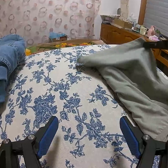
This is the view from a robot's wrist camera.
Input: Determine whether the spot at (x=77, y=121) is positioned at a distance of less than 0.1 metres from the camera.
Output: No
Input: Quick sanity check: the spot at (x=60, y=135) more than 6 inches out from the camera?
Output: No
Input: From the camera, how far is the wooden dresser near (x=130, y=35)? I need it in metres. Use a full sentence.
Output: The wooden dresser near (x=130, y=35) appears at a camera distance of 1.324 metres.
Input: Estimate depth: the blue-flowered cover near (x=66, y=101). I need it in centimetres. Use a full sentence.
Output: The estimated depth of the blue-flowered cover near (x=66, y=101) from the camera is 17.4 centimetres.
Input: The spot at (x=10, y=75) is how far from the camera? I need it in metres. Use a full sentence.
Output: From where the picture was taken, the spot at (x=10, y=75) is about 0.232 metres away.
